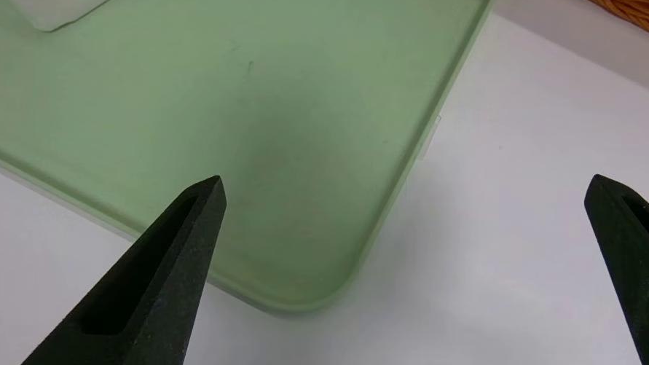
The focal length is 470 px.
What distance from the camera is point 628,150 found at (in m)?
0.265

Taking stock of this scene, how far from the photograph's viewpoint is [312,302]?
0.768 ft

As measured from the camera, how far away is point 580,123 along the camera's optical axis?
271 mm

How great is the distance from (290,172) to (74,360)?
0.626 ft

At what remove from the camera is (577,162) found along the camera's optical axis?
0.861 ft

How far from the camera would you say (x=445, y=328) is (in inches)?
9.09

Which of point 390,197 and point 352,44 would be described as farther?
point 352,44

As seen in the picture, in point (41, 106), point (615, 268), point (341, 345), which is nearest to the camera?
point (615, 268)

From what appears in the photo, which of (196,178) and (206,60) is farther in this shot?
(206,60)

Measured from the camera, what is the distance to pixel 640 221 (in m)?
0.090

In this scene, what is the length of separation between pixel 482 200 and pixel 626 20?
16.2 centimetres

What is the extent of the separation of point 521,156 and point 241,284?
16.9 centimetres

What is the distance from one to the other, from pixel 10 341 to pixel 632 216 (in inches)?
10.28

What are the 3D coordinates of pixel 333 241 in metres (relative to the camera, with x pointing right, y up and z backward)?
(0.005, -0.031, -0.244)

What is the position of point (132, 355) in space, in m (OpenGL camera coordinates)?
(-0.029, -0.026, -0.071)

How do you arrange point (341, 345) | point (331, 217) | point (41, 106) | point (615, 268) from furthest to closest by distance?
point (41, 106) → point (331, 217) → point (341, 345) → point (615, 268)

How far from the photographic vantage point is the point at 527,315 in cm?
23.3

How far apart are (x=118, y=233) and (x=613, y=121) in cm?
28.5

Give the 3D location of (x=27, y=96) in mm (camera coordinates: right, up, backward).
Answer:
(-159, 46, -270)

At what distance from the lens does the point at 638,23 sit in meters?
0.291

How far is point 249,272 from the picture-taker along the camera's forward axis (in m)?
0.239

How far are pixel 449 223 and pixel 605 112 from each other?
123 millimetres
